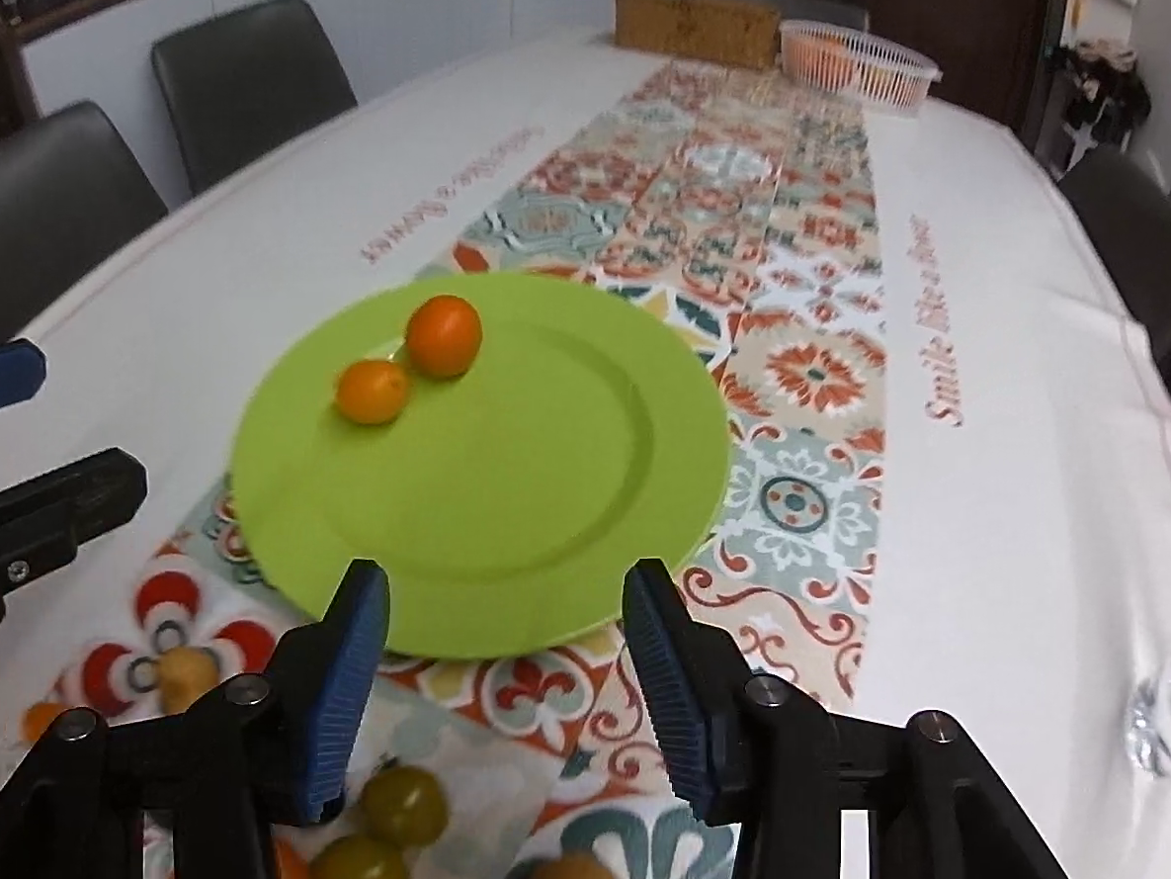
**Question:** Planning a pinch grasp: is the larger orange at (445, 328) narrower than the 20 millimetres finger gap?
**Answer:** no

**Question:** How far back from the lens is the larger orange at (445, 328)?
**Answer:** 28.0 centimetres

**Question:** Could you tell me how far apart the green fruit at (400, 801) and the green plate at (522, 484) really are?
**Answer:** 13.9 centimetres

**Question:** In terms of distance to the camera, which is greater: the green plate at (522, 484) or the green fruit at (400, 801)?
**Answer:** the green plate

